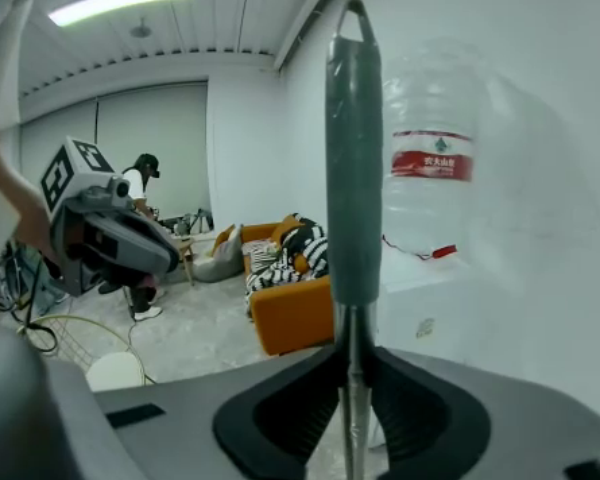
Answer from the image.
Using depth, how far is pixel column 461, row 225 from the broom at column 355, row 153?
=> Approximately 495 millimeters
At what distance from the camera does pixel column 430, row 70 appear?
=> Approximately 318 millimeters
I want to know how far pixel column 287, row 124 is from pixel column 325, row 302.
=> Approximately 2570 millimeters
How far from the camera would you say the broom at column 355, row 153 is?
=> Approximately 76 millimeters
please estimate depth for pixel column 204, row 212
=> Approximately 3248 millimeters
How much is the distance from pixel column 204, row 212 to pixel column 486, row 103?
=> Approximately 3530 millimeters
